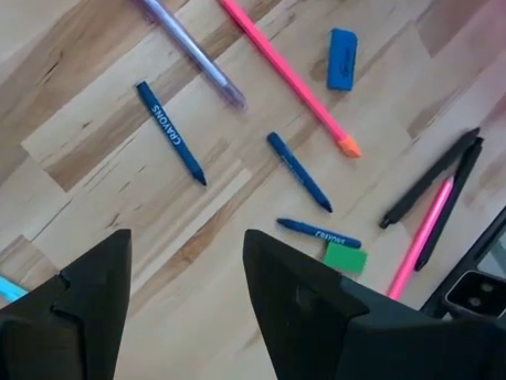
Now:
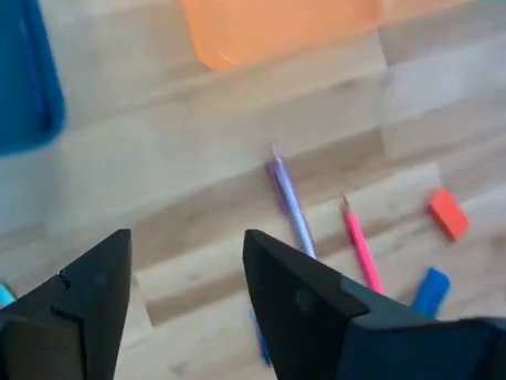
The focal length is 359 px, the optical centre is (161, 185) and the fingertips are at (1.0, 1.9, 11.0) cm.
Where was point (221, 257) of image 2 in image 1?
[106, 96]
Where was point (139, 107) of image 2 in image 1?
out of view
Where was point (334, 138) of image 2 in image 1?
out of view
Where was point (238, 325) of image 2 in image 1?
[160, 160]
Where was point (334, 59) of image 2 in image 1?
out of view
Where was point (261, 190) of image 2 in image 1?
[118, 5]
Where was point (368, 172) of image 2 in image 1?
out of view
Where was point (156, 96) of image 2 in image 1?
out of view
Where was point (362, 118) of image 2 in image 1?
out of view
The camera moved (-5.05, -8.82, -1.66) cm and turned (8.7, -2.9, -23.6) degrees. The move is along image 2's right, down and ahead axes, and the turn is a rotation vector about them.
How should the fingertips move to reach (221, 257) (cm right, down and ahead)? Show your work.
In image 1: (106, 96)
Lens distortion: small
With the camera's turn undone = (106, 96) rotated by (-8.7, 2.9, 23.6) degrees = (153, 141)
Disparity in y = 141 - 257 = -116 px
Pixels from centre = 141 - 185 = -44 px
Depth = (focal length × move down - pixels from centre × move ahead) / disparity = (359 × (-8.82) - (-44) × (-1.66)) / (-116) = (-3166.38 - 73.04) / (-116) = -3239.42 / (-116) = 27.9 cm
Right of the camera = (x - centre x) × depth / focal length = (221 - 161) × 27.9 / 359 = 4.7 cm
Down from the camera = (y - centre y) × depth / focal length = (257 - 185) × 27.9 / 359 = 5.6 cm
Offset = (right, down, depth) - fingertips = (4.7, 5.6, 27.9) - (1.0, 1.9, 11.0) = (3.7, 3.7, 16.9) cm
Is that point where the fingertips would close? no
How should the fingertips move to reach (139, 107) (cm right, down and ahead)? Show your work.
In image 1: out of view, so can't triangulate
Depth by eye ≈ 25.4 cm
Right of the camera = (x - centre x) × depth / focal length = (139 - 161) × 25.4 / 359 = -1.6 cm
Down from the camera = (y - centre y) × depth / focal length = (107 - 185) × 25.4 / 359 = -5.5 cm
Offset = (right, down, depth) - fingertips = (-1.6, -5.5, 25.4) - (1.0, 1.9, 11.0) = (-2.6, -7.4, 14.4) cm
Is that point where the fingertips would close? no
